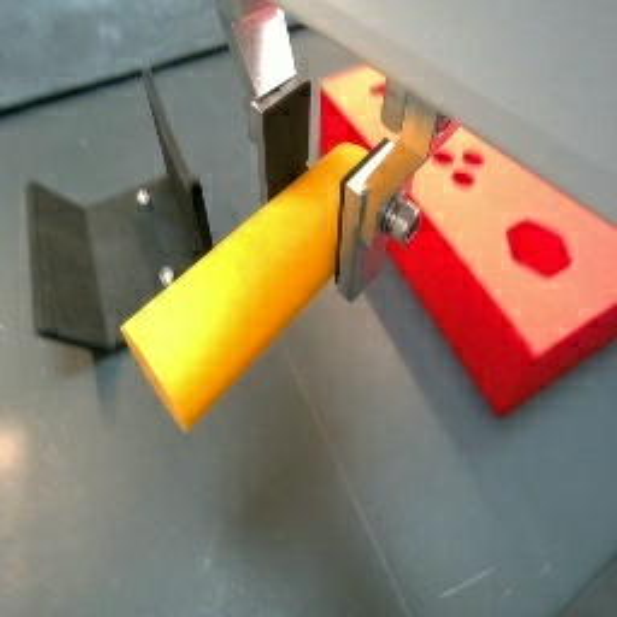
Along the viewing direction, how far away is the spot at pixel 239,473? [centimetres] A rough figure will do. 20 centimetres.
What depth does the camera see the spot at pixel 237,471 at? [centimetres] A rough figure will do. 20 centimetres.
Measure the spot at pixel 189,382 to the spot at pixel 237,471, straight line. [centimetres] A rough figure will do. 10 centimetres.
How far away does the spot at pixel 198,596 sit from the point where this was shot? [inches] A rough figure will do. 7 inches.
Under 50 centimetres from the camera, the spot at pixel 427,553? Yes.
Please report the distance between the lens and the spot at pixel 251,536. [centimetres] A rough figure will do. 19 centimetres.
